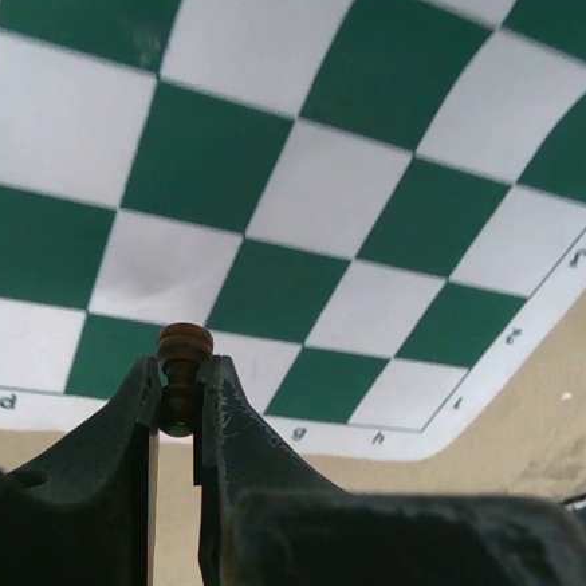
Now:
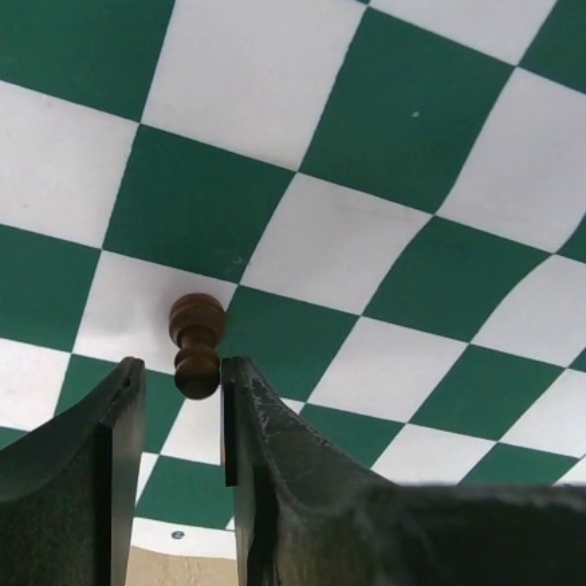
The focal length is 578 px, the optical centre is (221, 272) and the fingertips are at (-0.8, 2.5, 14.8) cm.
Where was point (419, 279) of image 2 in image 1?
[356, 70]
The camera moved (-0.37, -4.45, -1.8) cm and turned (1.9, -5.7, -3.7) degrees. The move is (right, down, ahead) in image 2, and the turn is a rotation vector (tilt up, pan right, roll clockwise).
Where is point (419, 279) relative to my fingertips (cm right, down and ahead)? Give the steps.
Same point in image 1: (356, 70)
Lens distortion: small
Corrected for the turn = (356, 70) rotated by (-1.9, 5.7, 3.7) degrees = (429, 97)
Disparity in y = 97 - 279 = -182 px
Pixels from centre = 97 - 272 = -175 px
Depth = (focal length * move down - pixels from centre * move ahead) / disparity = (578 * (-4.45) - (-175) * (-1.8)) / (-182) = (-2572.1 - 315) / (-182) = -2887.1 / (-182) = 15.9 cm
Right of the camera = (x - centre x) * depth / focal length = (419 - 221) * 15.9 / 578 = 5.4 cm
Down from the camera = (y - centre y) * depth / focal length = (279 - 272) * 15.9 / 578 = 0.2 cm
From the fingertips = (right, down, depth) - fingertips = (5.4, 0.2, 15.9) - (-0.8, 2.5, 14.8) = (6.2, -2.3, 1.1) cm
Is that point where the fingertips would close? no
